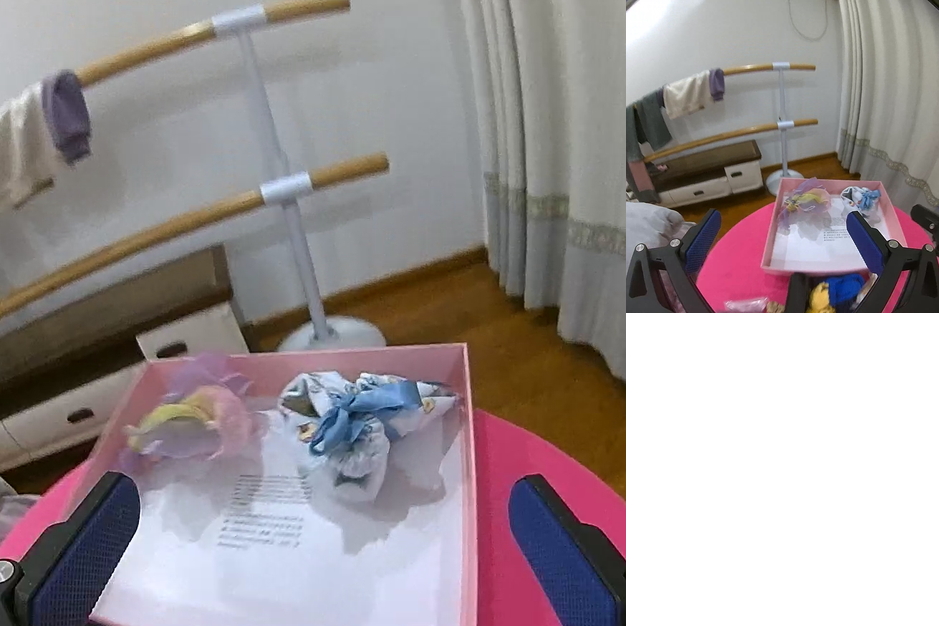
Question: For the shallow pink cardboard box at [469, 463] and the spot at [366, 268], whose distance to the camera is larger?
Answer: the spot at [366, 268]

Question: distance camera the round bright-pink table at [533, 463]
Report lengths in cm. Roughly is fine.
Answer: About 28 centimetres from the camera.

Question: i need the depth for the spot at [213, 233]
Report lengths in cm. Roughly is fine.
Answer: 154 centimetres.

